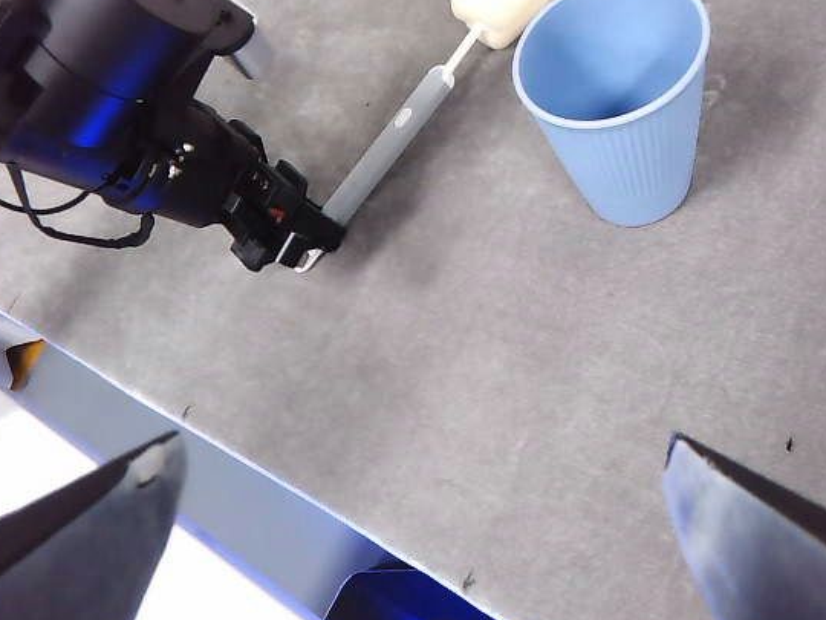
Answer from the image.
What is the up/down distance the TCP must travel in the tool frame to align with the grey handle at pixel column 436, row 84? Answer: Up by 0.05 metres.
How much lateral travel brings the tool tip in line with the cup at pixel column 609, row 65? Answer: Right by 0.09 metres.
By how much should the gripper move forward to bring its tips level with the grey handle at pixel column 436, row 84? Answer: 0.34 metres.
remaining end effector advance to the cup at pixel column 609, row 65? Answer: 0.26 metres.
